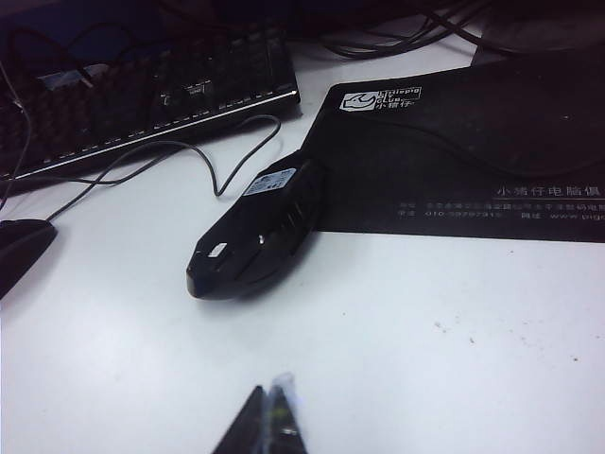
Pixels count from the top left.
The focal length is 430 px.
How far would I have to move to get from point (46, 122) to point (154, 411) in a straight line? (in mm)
About 356 millimeters apart.
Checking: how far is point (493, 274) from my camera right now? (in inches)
Estimated at 9 inches.
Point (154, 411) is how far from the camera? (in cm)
Maybe 23 centimeters.
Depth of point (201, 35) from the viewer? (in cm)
Its depth is about 51 centimeters.
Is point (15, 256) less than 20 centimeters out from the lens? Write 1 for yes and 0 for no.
0
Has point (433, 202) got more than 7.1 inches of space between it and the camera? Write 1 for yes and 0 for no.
1
